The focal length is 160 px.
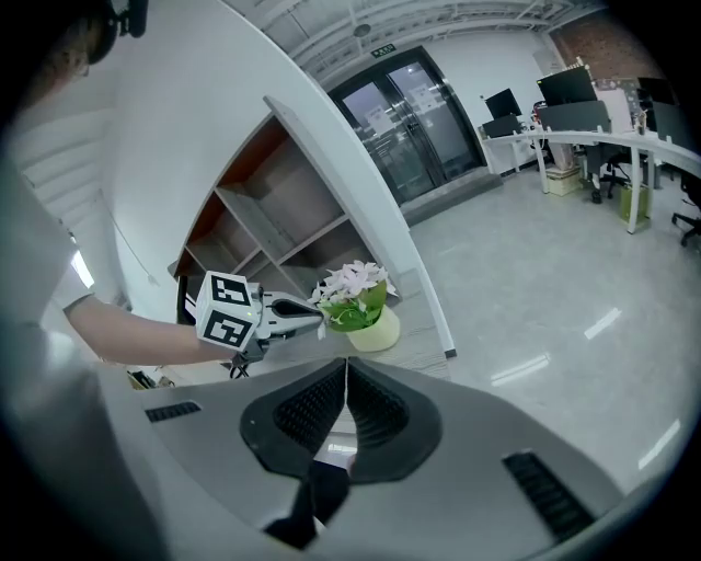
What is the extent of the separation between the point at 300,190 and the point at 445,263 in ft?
5.029

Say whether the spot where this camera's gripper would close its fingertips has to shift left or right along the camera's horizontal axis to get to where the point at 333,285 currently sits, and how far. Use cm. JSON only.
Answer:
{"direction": "left", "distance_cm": 3.4}

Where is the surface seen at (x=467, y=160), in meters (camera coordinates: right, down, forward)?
(2.079, -2.106, 2.251)

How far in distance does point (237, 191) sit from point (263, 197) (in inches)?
3.42

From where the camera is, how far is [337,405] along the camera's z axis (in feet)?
0.291

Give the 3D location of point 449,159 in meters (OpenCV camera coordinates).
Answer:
(1.739, -2.097, 2.320)

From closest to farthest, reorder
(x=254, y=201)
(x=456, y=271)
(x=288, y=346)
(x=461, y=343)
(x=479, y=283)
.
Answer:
(x=254, y=201), (x=288, y=346), (x=461, y=343), (x=479, y=283), (x=456, y=271)

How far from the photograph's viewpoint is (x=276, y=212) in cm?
49.4

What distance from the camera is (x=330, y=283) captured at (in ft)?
1.256

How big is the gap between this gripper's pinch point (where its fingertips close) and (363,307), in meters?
0.232

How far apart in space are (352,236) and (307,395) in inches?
19.27

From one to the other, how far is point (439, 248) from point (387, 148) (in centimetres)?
206.2

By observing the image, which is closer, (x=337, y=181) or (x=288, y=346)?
(x=337, y=181)

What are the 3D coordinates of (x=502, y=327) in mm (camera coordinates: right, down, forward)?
(922, 306, 784)

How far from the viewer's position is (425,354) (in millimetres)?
305

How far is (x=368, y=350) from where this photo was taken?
0.382 m

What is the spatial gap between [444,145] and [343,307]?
11.232ft

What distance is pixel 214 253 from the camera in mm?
560

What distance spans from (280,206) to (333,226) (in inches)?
9.54

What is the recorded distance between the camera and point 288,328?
0.793 ft

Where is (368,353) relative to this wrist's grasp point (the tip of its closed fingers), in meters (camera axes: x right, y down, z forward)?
(0.048, 0.135, 0.279)

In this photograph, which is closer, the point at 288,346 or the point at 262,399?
the point at 262,399

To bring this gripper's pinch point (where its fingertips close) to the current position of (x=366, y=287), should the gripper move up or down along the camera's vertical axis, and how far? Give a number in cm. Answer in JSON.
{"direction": "up", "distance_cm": 3.2}

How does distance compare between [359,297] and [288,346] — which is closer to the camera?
[359,297]

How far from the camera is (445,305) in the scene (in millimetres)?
1174

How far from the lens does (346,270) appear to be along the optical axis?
360 millimetres

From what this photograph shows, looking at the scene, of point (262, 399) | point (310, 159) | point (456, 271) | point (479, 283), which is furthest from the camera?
point (456, 271)
